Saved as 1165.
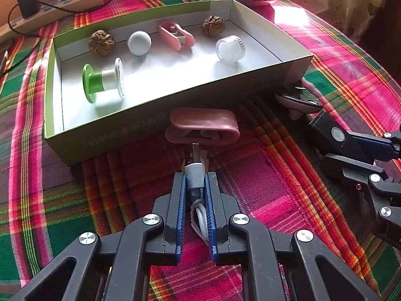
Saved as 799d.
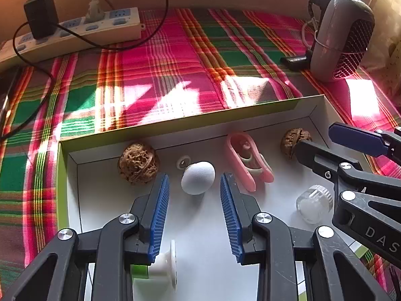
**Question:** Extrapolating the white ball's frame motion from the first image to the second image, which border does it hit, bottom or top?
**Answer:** Bottom.

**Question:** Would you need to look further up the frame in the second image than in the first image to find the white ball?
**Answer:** No.

